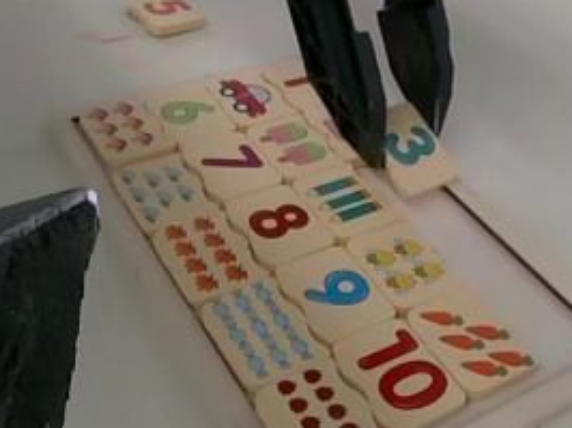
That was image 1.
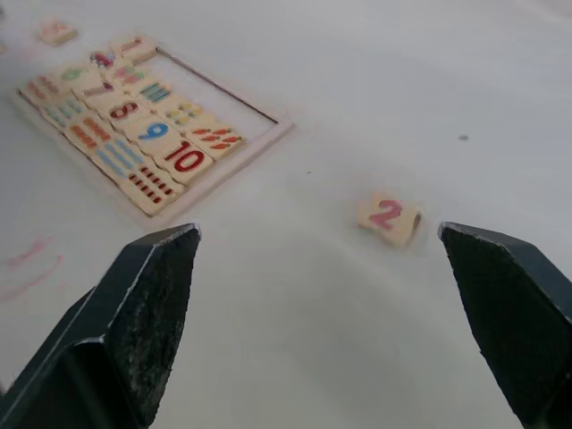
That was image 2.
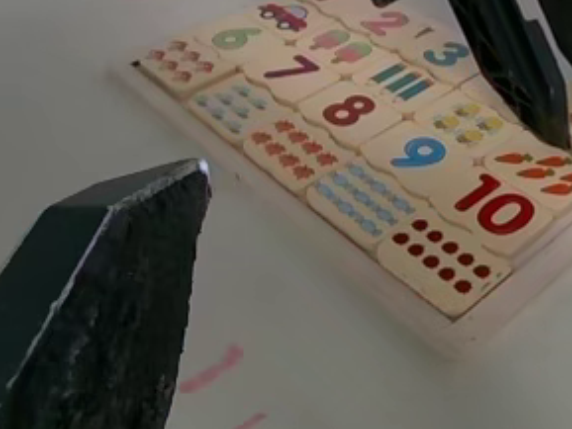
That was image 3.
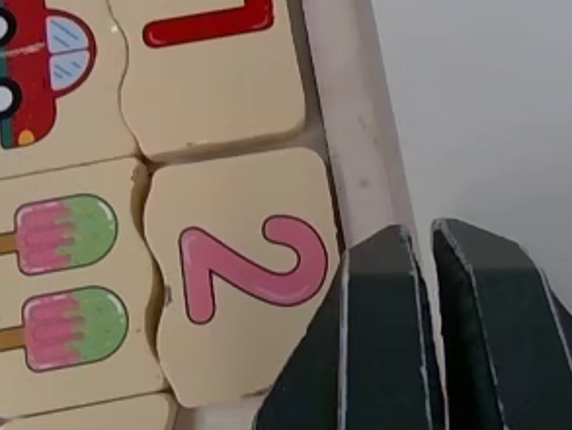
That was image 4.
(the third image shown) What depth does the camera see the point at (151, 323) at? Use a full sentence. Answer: The estimated depth of the point at (151, 323) from the camera is 0.085 meters.
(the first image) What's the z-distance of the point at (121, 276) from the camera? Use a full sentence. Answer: The scene depth at the point at (121, 276) is 0.274 meters.
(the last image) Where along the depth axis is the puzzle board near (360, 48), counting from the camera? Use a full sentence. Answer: Along the camera's viewing axis, the puzzle board near (360, 48) is 0.118 meters out.
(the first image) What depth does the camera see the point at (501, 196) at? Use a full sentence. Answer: The distance from the camera to the point at (501, 196) is 0.317 meters.
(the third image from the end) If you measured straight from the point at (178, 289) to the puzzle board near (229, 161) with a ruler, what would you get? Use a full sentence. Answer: The distance of the point at (178, 289) from the puzzle board near (229, 161) is about 0.159 meters.
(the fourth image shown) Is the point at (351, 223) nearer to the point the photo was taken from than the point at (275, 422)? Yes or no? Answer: no
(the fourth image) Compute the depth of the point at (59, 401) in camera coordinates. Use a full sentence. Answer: The depth of the point at (59, 401) is 0.110 meters.
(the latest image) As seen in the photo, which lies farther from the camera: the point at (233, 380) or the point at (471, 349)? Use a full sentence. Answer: Of the point at (233, 380) and the point at (471, 349), the more distant from the viewpoint is the point at (233, 380).
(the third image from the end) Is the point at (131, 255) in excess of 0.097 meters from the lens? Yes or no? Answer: no
